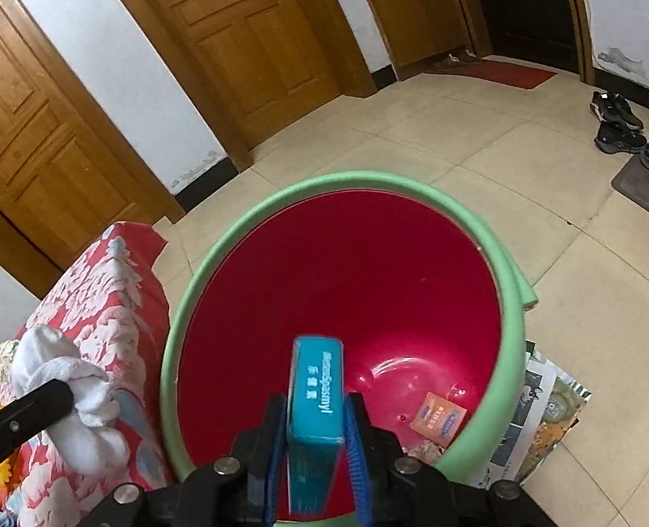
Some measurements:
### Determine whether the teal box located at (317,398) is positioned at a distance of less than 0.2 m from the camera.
yes

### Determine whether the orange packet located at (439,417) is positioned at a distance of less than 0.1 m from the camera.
no

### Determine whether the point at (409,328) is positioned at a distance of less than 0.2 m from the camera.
no

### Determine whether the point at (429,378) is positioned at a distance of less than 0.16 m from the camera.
no

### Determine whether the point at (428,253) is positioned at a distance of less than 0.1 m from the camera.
no

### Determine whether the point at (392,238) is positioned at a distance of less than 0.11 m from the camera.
no

